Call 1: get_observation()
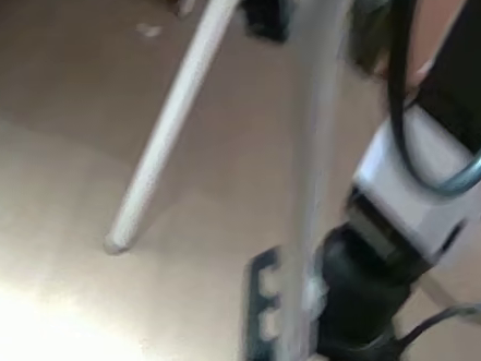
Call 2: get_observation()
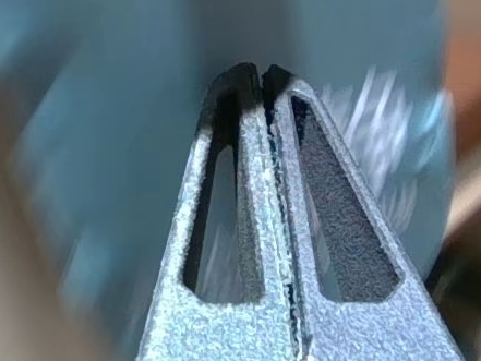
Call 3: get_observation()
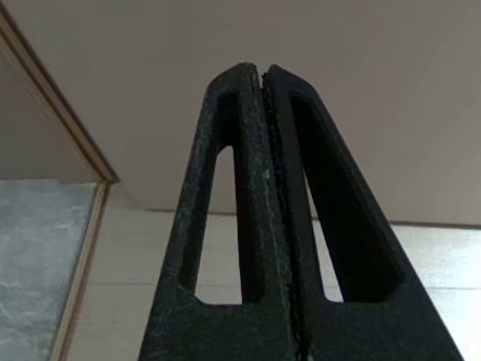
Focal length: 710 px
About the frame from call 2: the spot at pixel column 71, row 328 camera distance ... 0.7 ft
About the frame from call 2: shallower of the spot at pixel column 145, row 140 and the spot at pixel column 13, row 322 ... The spot at pixel column 145, row 140
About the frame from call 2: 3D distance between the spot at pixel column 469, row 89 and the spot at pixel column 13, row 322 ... 2.5 ft
